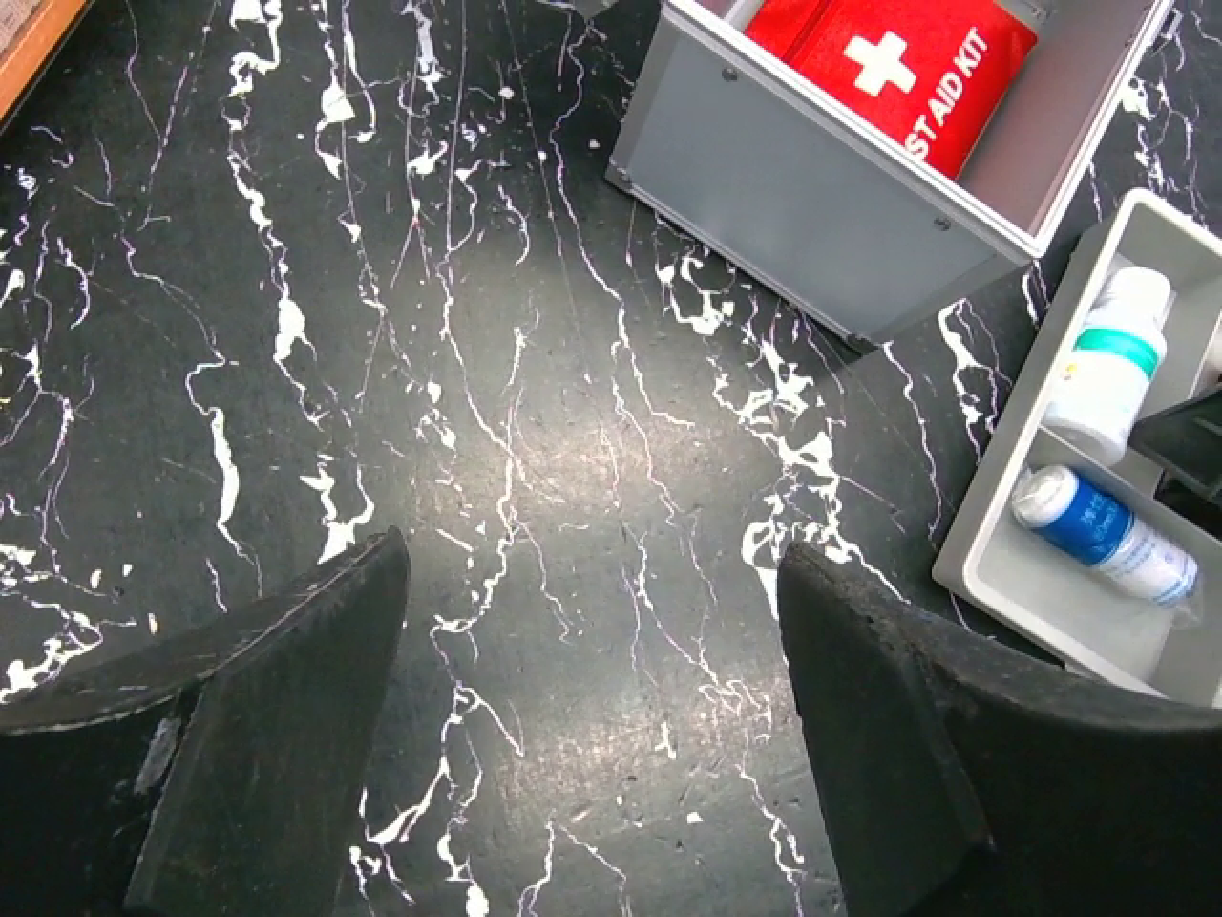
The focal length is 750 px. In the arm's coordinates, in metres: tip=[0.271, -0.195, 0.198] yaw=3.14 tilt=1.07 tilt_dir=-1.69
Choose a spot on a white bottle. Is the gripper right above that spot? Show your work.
White bottle: pixel (1117, 354)
Spot straight below the gripper: (511, 585)
Error right in the picture ≈ 0.274 m
Error up in the picture ≈ 0.106 m
Picture right, in the arm's axes = (cos(yaw), sin(yaw)) = (cos(3.14), sin(3.14)) = (-1.000, 0.002)
Picture up, in the arm's axes = (-sin(yaw), cos(yaw)) = (-0.002, -1.000)
Move = error right · picture right + error up · picture up = 0.274 · (-1.000, 0.002) + 0.106 · (-0.002, -1.000) = (-0.274, -0.105) m
Target = tip + move = (0.271, -0.195) + (-0.274, -0.105) = (-0.003, -0.300) m
Distance to move = √((-0.274)² + (-0.105)²) = 0.293 m
Lined up (within 0.02 m)? 0.293 ≥ 0.02, so no
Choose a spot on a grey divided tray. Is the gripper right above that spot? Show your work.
Grey divided tray: pixel (1110, 635)
Spot straight below the gripper: (511, 585)
Error right in the picture ≈ 0.299 m
Error up in the picture ≈ -0.023 m
Picture right, in the arm's axes = (cos(yaw), sin(yaw)) = (cos(3.14), sin(3.14)) = (-1.000, 0.002)
Picture up, in the arm's axes = (-sin(yaw), cos(yaw)) = (-0.002, -1.000)
Move = error right · picture right + error up · picture up = 0.299 · (-1.000, 0.002) + (-0.023) · (-0.002, -1.000) = (-0.299, 0.024) m
Target = tip + move = (0.271, -0.195) + (-0.299, 0.024) = (-0.028, -0.171) m
Distance to move = √((-0.299)² + 0.024²) = 0.300 m
Lined up (within 0.02 m)? 0.300 ≥ 0.02, so no
